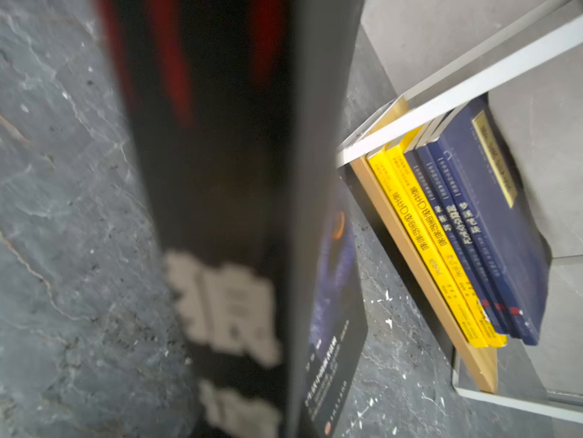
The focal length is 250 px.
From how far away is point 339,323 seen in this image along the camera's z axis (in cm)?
16.8

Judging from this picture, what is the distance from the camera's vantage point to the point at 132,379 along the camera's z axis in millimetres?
102

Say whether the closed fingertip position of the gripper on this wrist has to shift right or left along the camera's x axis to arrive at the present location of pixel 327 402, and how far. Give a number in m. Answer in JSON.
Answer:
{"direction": "right", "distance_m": 0.036}

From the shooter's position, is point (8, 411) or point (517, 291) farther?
point (517, 291)

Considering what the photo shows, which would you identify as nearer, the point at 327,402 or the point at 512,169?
the point at 327,402

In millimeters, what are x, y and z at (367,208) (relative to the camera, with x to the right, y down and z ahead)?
(80, -11, 286)

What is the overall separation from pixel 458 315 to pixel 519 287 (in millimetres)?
52

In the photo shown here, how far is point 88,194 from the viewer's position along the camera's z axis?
107 mm

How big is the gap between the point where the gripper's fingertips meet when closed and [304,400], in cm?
6.1

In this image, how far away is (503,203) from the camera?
0.266 meters

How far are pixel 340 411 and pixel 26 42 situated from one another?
0.879 ft

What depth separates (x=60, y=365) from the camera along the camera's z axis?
0.283ft

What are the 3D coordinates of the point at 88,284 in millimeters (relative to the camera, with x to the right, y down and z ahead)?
(-92, 28, 99)

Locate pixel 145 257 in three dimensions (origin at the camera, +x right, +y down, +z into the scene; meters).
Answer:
(-0.077, 0.019, 0.118)

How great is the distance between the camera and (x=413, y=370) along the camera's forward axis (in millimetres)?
267

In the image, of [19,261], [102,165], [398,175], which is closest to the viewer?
[19,261]

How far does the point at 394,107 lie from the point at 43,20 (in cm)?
34.0

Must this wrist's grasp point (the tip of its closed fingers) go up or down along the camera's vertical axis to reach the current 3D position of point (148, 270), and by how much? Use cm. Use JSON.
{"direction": "up", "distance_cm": 2.6}

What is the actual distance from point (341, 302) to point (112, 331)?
0.434ft

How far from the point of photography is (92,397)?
0.091 metres

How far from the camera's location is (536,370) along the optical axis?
1.957 feet

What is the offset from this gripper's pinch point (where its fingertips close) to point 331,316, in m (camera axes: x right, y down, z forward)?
(0.039, 0.007, 0.067)

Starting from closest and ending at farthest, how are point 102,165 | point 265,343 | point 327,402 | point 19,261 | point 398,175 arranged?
1. point 265,343
2. point 19,261
3. point 102,165
4. point 327,402
5. point 398,175

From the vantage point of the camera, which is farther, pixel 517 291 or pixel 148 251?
pixel 517 291

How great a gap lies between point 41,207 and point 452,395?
0.408 m

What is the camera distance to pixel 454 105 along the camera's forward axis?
0.183 metres

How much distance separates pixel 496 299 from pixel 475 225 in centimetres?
7.0
